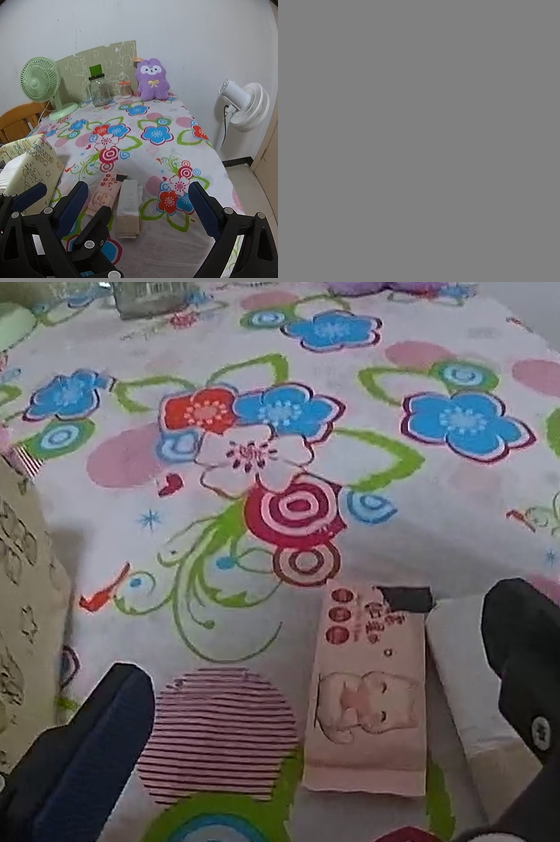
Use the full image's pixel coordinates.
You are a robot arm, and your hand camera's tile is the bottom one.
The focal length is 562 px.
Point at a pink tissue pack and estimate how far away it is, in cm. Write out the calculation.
Position in the image: (367, 691)
Edge pixels: (312, 686), (425, 694)
Size in the image = sqrt((425 - 312)^2 + (694 - 686)^2) = 113 px
Real size: about 3.9 cm
Depth = focal length * real size / size in the image = 562 * 3.9 / 113 = 19.4 cm
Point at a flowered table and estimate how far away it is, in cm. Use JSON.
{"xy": [444, 463], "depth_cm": 30.5}
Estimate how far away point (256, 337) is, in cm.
44.5
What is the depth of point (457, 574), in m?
0.241
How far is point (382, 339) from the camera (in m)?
0.437
